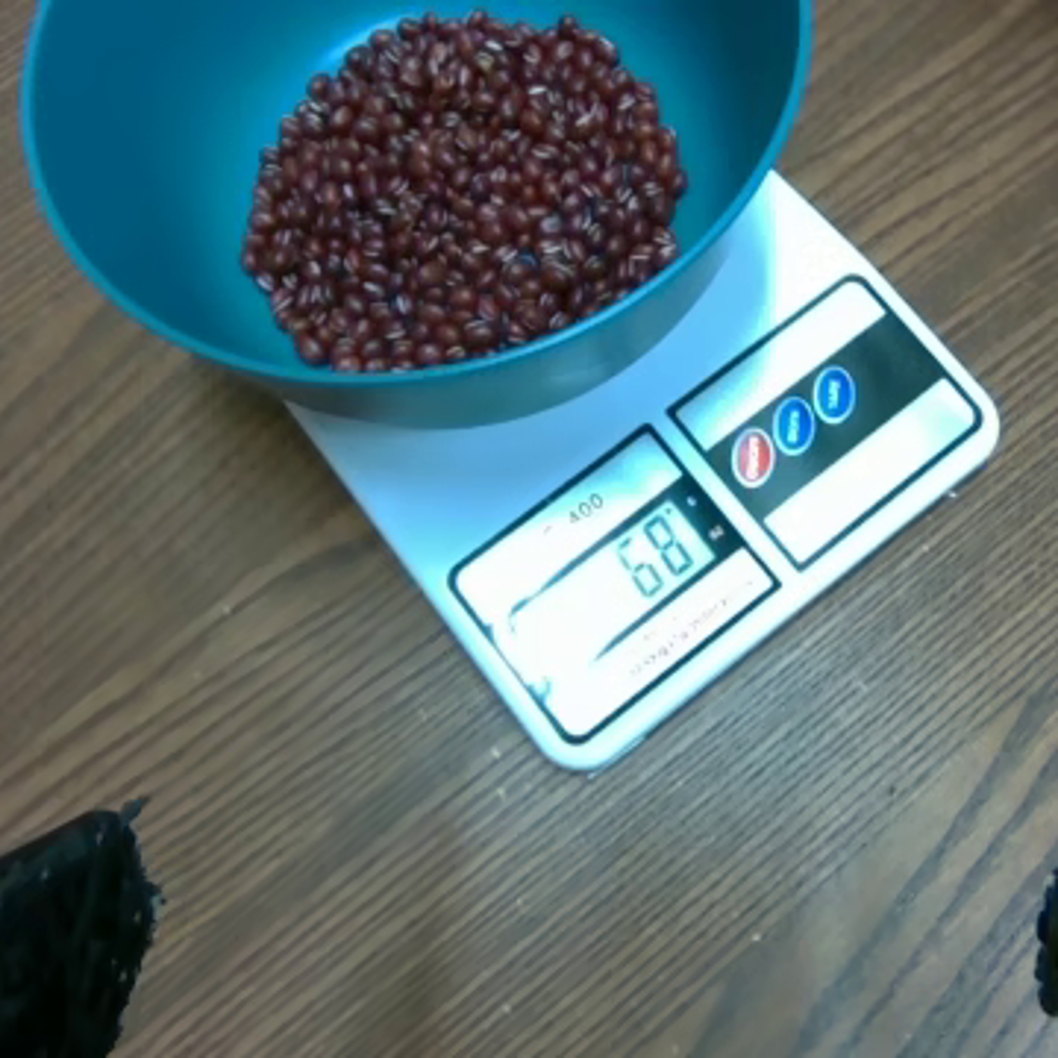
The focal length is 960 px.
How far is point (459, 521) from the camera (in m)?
0.251
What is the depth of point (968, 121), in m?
0.305
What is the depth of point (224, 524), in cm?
27.7
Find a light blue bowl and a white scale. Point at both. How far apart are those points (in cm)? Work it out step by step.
Light blue bowl: at (163, 77), depth ≈ 23.5 cm
White scale: at (621, 530), depth ≈ 25.0 cm
Offset in the image plane ≈ 16.0 cm
Depth offset = 25.0 - 23.5 = 1.5 cm
Distance = √(offset in the image plane² + depth offset²) = √(16.0² + 1.5²) = 16.1 cm
